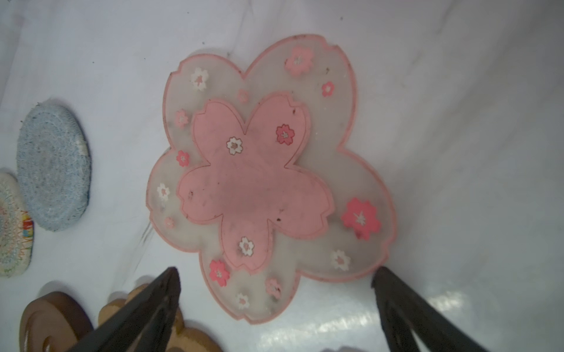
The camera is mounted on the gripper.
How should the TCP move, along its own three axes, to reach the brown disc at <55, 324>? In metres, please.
left by 0.193, down by 0.110, forward by 0.038
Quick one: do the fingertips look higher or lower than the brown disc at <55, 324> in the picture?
higher
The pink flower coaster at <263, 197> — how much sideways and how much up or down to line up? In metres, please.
left by 0.005, up by 0.022
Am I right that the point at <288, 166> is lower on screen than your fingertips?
no
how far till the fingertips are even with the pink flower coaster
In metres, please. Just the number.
0.033
